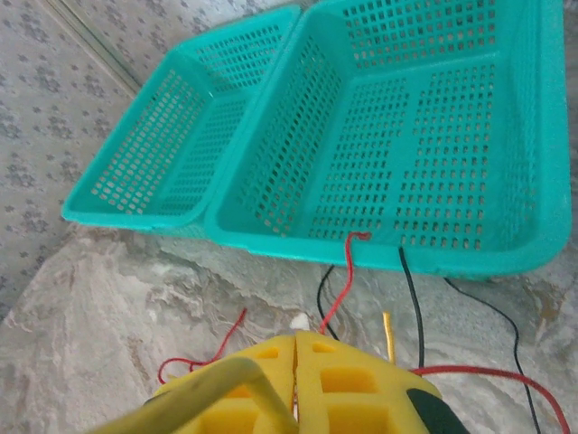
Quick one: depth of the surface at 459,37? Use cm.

40.9

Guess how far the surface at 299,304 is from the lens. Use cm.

34.9

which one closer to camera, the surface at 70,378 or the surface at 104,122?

surface at 70,378

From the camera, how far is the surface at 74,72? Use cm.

68.7

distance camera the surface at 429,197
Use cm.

34.6

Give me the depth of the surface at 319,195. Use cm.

40.7

